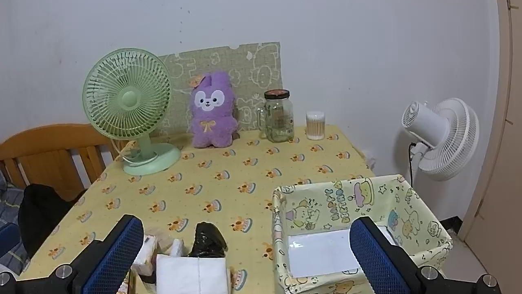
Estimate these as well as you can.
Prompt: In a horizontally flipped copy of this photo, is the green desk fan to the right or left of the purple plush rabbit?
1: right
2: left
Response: 1

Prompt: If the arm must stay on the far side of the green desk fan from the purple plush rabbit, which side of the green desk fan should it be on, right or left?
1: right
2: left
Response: 2

